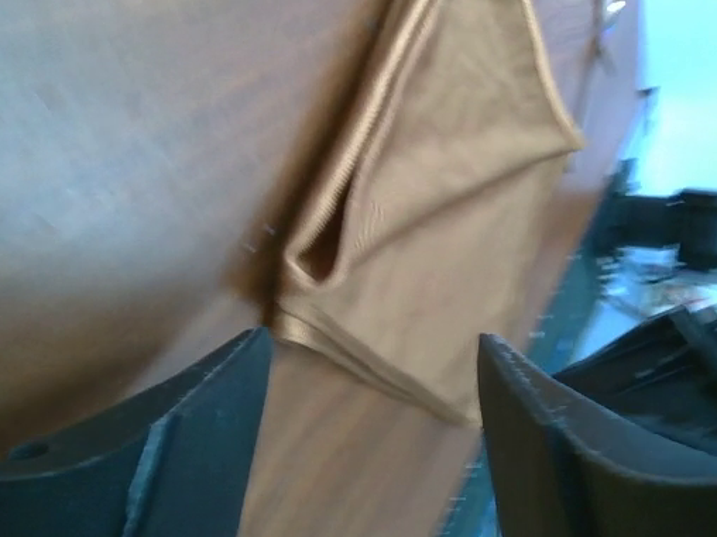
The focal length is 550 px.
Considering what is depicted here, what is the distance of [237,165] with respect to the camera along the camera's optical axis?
0.17 m

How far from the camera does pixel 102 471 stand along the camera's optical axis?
66 mm

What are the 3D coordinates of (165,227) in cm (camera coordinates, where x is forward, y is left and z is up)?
(15.3, 5.2, 1.1)

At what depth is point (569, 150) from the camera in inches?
17.92

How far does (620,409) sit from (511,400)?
197 millimetres

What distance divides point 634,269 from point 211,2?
615mm

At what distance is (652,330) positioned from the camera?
275 mm

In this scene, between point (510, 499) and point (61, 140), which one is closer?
point (510, 499)

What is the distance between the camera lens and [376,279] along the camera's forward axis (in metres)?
0.24

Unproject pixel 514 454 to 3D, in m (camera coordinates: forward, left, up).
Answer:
(0.097, -0.028, -0.033)

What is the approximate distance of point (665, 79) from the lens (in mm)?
767

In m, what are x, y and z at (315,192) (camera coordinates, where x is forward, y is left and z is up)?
(0.191, 0.015, 0.026)

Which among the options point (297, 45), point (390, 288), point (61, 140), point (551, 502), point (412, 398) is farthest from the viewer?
point (412, 398)

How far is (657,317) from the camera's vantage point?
27.6 cm

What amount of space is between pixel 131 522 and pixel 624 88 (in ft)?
2.28

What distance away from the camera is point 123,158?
0.14 m

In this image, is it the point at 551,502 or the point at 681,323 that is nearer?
the point at 551,502

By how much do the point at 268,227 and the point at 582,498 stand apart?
0.14 metres

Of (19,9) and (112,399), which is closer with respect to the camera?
(19,9)

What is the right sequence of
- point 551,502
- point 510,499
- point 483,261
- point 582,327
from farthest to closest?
point 582,327, point 483,261, point 510,499, point 551,502

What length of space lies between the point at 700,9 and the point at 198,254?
80.6 centimetres

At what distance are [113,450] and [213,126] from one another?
0.358 ft

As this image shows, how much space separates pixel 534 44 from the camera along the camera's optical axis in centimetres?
34.8
